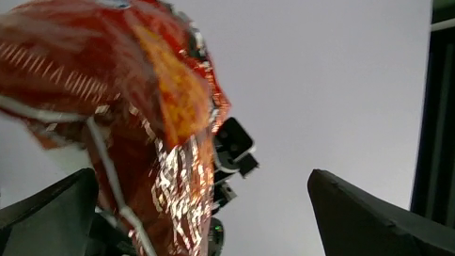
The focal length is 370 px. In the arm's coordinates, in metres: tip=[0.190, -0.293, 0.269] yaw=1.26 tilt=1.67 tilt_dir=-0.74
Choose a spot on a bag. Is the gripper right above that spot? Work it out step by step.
Bag: pixel (104, 71)
Spot straight below the gripper: (179, 177)
Offset right in the image ≈ 0.028 m (as if seen from straight overhead; perspective puts the point's pixel left of the landing spot)
Offset up in the image ≈ -0.030 m (as if seen from straight overhead; perspective puts the point's pixel above the landing spot)
Image right, in the arm's axes = (cos(yaw), sin(yaw)) = (cos(1.26), sin(1.26)) = (0.306, 0.952)
Image up, in the arm's axes = (-sin(yaw), cos(yaw)) = (-0.952, 0.306)
Move = offset right × image right + offset up × image up = 0.028 × (0.306, 0.952) + (-0.030) × (-0.952, 0.306) = (0.037, 0.017) m
Goal = tip + move = (0.190, -0.293) + (0.037, 0.017) = (0.227, -0.276) m
Distance to move = √(0.037² + 0.017²) = 0.041 m
Lined up (within 0.02 m)? 0.041 ≥ 0.02, so no
